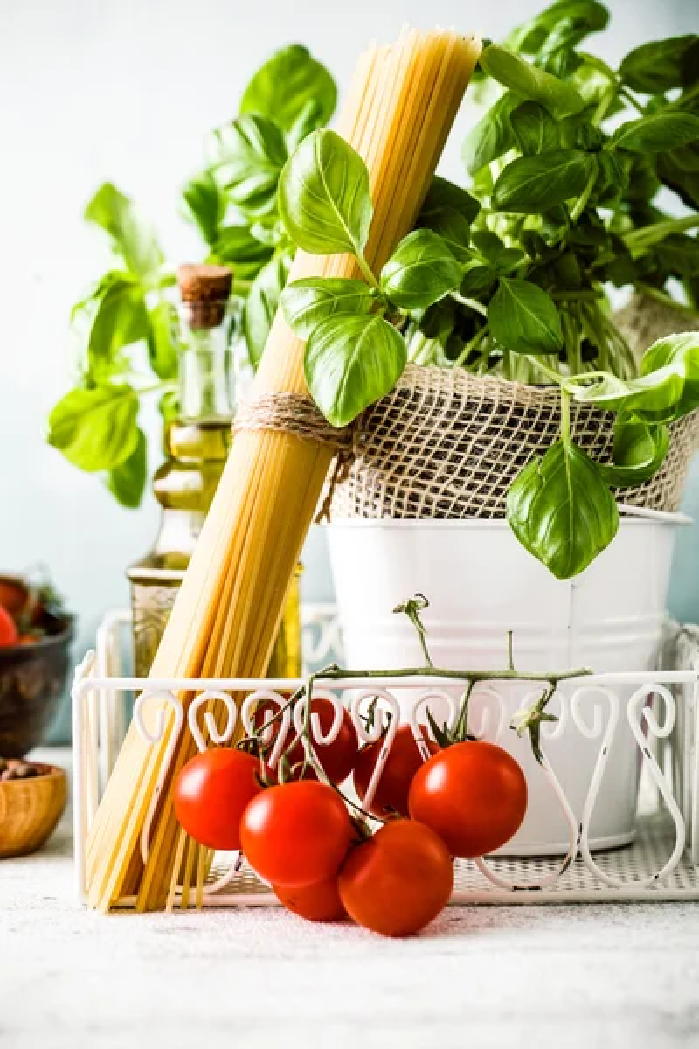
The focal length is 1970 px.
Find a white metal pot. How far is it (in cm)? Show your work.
Location: (539, 625)
Edges: (350, 520), (636, 750)
Apparent size = sqrt((636 - 350)**2 + (750 - 520)**2) = 367 px
Actual size ~ 11.3 cm
Depth = focal length * actual size / apparent size = 1970 * 11.3 / 367 = 60.7 cm
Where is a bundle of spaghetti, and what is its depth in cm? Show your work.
Location: (269, 476)
Edges: (102, 910), (437, 35)
Apparent size = sqrt((437 - 102)**2 + (910 - 35)**2) = 937 px
Actual size ~ 28.1 cm
Depth = focal length * actual size / apparent size = 1970 * 28.1 / 937 = 59.1 cm
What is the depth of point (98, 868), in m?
0.579
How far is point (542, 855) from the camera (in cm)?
62.3
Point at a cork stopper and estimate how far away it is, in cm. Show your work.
Location: (205, 294)
Edges: (203, 327), (205, 266)
Apparent size = sqrt((205 - 203)**2 + (327 - 266)**2) = 61 px
Actual size ~ 2.0 cm
Depth = focal length * actual size / apparent size = 1970 * 2.0 / 61 = 64.6 cm
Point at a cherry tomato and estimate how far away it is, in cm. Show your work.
Location: (397, 878)
Edges: (353, 918), (441, 840)
Apparent size = sqrt((441 - 353)**2 + (918 - 840)**2) = 118 px
Actual size ~ 3.1 cm
Depth = focal length * actual size / apparent size = 1970 * 3.1 / 118 = 51.8 cm
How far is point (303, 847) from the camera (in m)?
0.526
